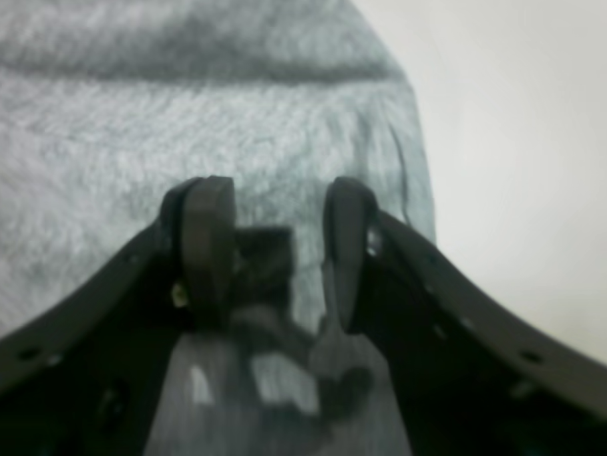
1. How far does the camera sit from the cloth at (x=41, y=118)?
I'd say 0.108 meters.
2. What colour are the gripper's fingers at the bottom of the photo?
They are black or very dark grey.
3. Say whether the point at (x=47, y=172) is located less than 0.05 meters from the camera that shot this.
no
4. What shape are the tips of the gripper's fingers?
Blunt, with rounded corners
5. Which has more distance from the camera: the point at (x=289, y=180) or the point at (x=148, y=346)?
Probably the point at (x=289, y=180).
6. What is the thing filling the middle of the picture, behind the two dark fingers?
A piece of cloth
